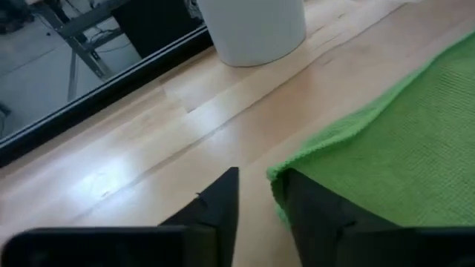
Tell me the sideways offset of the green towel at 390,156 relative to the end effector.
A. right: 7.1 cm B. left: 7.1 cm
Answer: A. right: 7.1 cm
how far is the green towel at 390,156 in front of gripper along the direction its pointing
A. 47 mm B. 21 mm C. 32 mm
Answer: B. 21 mm
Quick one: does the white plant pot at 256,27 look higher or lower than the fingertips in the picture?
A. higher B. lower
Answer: A. higher
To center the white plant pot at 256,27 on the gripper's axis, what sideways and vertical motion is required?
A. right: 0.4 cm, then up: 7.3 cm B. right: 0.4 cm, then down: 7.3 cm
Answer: A. right: 0.4 cm, then up: 7.3 cm
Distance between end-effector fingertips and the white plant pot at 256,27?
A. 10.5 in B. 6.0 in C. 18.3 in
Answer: B. 6.0 in
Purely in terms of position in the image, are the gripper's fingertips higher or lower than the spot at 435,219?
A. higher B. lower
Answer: A. higher
